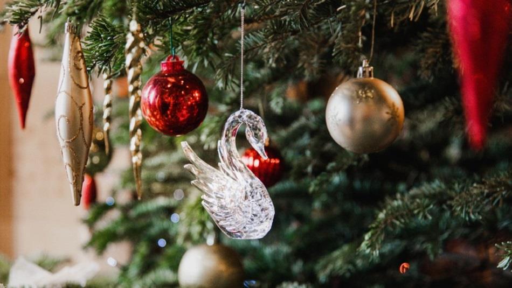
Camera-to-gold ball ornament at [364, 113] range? Looking through the camera, the gold ball ornament at [364, 113] is about 69.9 centimetres away.
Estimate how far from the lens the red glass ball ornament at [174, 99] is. From where the picture was taken, the red glass ball ornament at [174, 99] is about 68.2 centimetres away.
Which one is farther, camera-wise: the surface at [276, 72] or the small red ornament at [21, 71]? Of the surface at [276, 72] and the small red ornament at [21, 71], the one with the larger depth is the surface at [276, 72].
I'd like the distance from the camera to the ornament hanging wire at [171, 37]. The camera sees the ornament hanging wire at [171, 37] at a depth of 70.9 centimetres.
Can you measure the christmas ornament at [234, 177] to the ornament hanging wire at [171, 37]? The distance separating the christmas ornament at [234, 177] and the ornament hanging wire at [171, 37] is roughly 12.3 centimetres.
